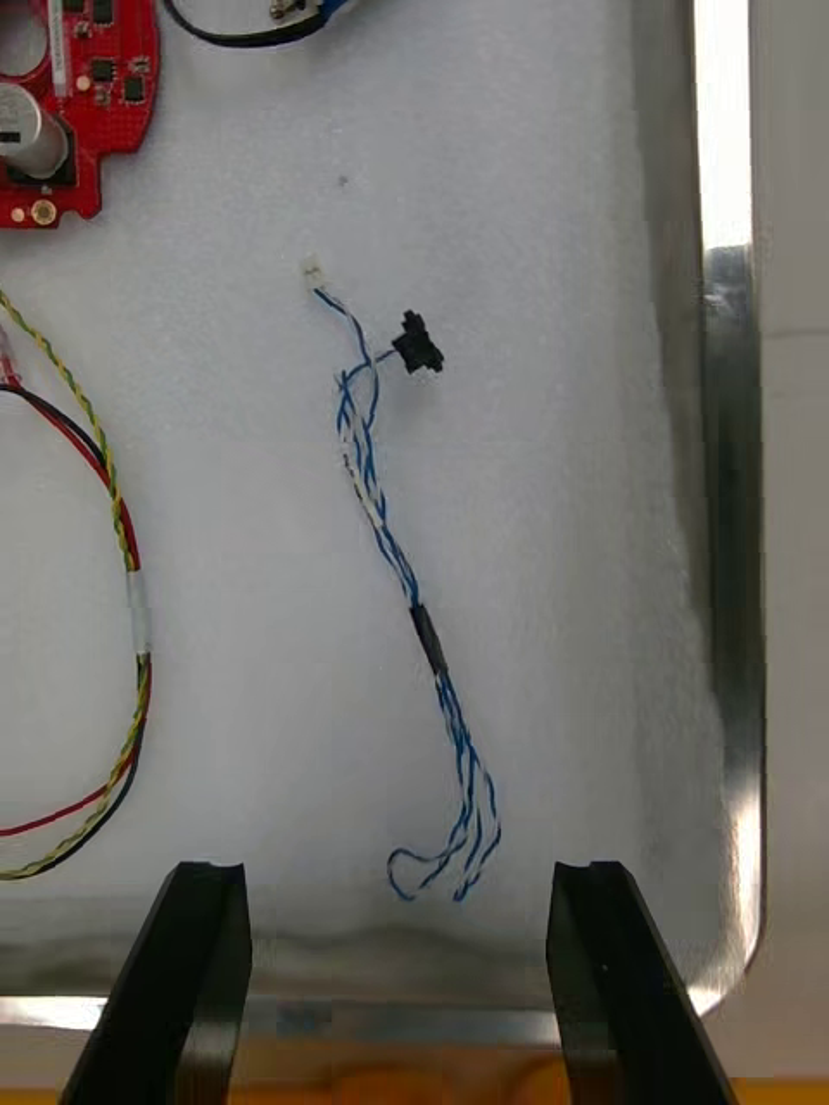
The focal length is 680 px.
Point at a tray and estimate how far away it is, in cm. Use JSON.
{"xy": [579, 508], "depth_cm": 17.8}
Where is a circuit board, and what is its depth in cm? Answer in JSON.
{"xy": [99, 75], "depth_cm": 17.1}
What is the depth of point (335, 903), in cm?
19.9
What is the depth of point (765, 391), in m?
0.17
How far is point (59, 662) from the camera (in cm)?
20.2
